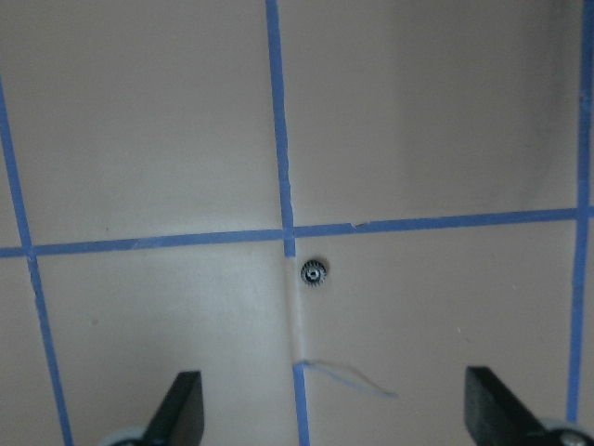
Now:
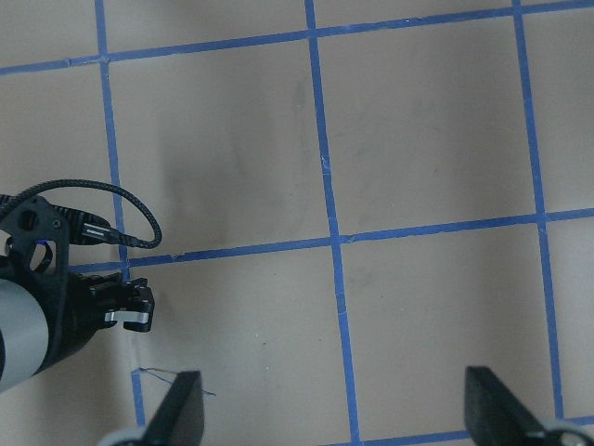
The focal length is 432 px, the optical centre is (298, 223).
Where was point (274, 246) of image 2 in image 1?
[494, 217]
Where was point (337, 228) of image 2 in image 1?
[587, 196]
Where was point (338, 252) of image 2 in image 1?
[584, 228]
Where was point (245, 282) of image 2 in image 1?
[449, 264]
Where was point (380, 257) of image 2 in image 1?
out of view
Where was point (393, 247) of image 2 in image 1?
out of view
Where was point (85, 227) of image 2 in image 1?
moved
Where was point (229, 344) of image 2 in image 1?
[421, 339]
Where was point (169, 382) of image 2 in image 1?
[341, 380]
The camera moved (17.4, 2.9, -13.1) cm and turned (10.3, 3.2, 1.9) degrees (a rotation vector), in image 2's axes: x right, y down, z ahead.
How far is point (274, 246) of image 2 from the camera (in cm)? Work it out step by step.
Match in image 1: (494, 217)
Lens distortion: small
Corrected for the turn = (494, 217) rotated by (-10.3, -3.2, -1.9) degrees = (469, 288)
Disparity in x = 469 - 274 = 195 px
Pixels from centre = 469 - 298 = 171 px
Depth = (focal length * move right - pixels from centre * move ahead) / disparity = (432 * 17.4 - 171 * (-13.1)) / 195 = (7516.8 - (-2240.1)) / 195 = 9756.9 / 195 = 50.0 cm
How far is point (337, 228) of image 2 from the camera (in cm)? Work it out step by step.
Match in image 1: (587, 196)
Lens distortion: small
Corrected for the turn = (587, 196) rotated by (-10.3, -3.2, -1.9) degrees = (554, 265)
Disparity in x = 554 - 337 = 217 px
Pixels from centre = 554 - 298 = 256 px
Depth = (focal length * move right - pixels from centre * move ahead) / disparity = (432 * 17.4 - 256 * (-13.1)) / 217 = (7516.8 - (-3353.6)) / 217 = 10870.4 / 217 = 50.1 cm
